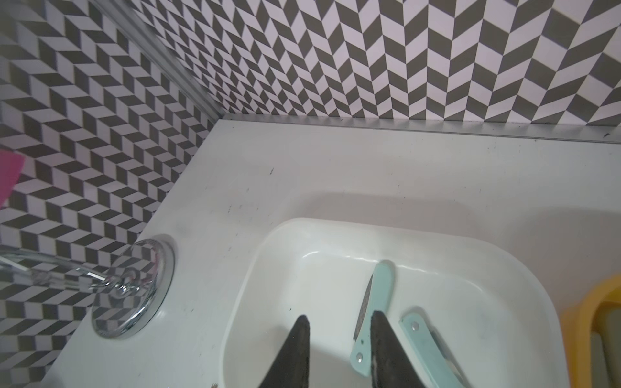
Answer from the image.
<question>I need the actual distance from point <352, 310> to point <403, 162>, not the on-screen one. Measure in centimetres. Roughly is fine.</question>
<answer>19 centimetres</answer>
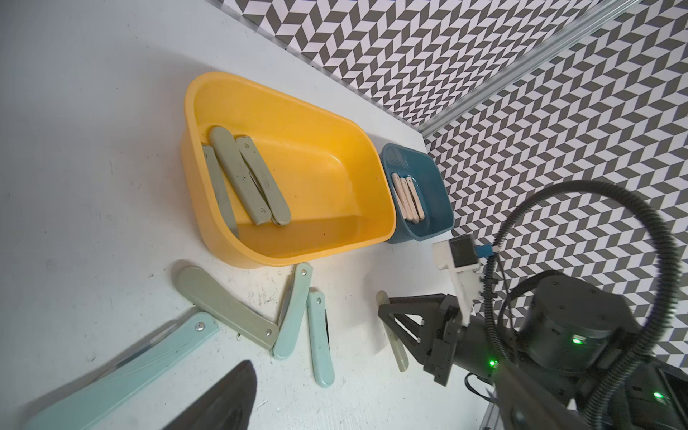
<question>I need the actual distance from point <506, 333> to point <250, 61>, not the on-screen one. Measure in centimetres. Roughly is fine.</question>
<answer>43 centimetres</answer>
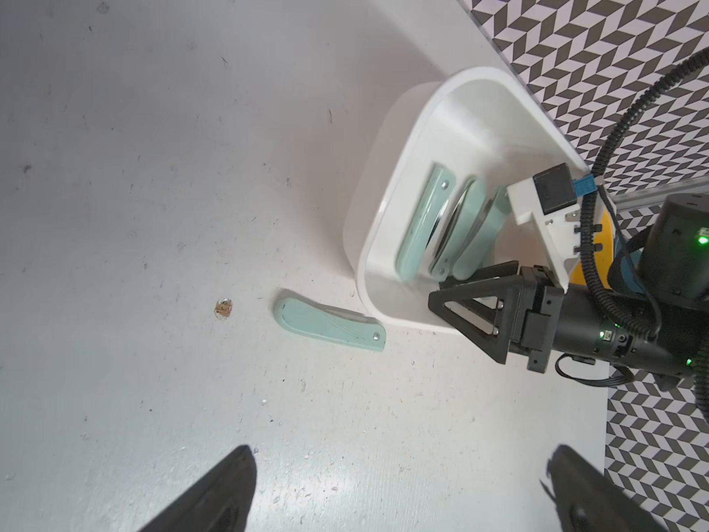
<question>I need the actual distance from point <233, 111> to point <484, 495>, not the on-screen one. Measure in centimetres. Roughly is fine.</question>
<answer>47 centimetres</answer>
